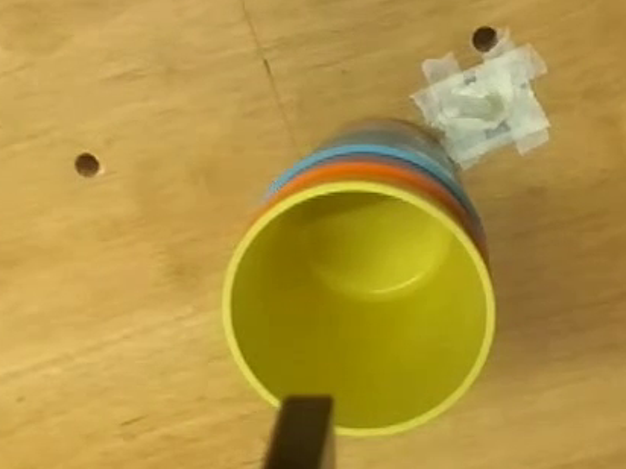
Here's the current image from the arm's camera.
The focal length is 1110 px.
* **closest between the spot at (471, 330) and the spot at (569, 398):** The spot at (471, 330).
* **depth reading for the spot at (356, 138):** 15 in.
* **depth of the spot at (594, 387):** 18 in.
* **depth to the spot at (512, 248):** 17 in.
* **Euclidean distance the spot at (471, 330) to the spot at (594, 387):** 5 in.
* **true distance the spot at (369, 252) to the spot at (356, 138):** 2 in.
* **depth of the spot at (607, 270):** 17 in.
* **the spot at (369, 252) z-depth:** 16 in.
